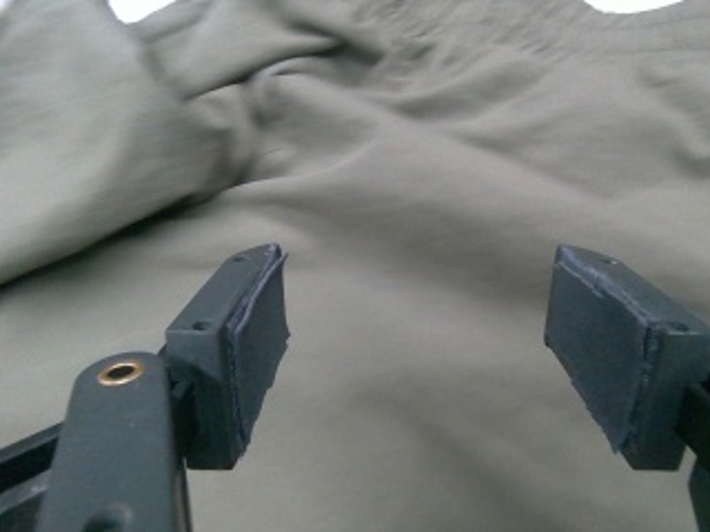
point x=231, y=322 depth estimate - 76 millimetres
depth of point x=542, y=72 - 241 millimetres
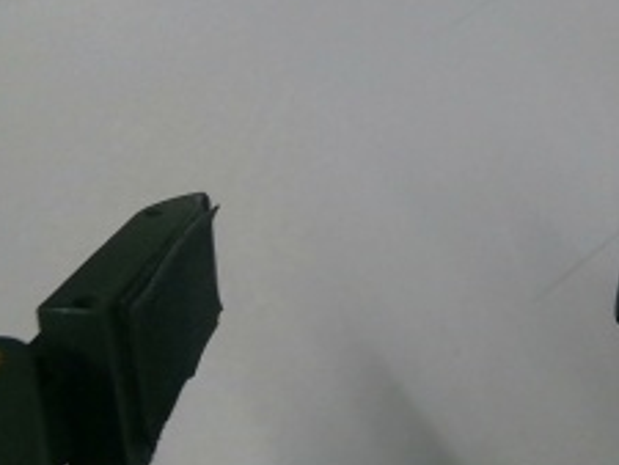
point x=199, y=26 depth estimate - 288 millimetres
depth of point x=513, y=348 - 166 millimetres
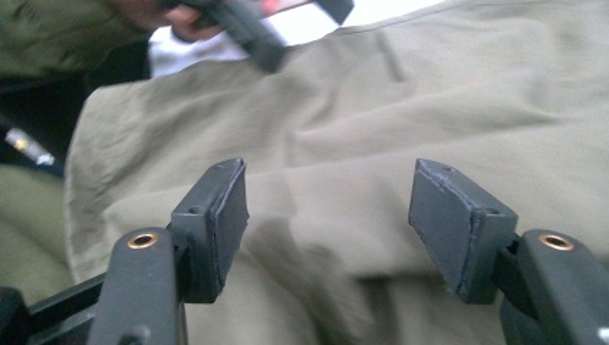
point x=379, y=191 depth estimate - 164 millimetres
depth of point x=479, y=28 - 251 millimetres
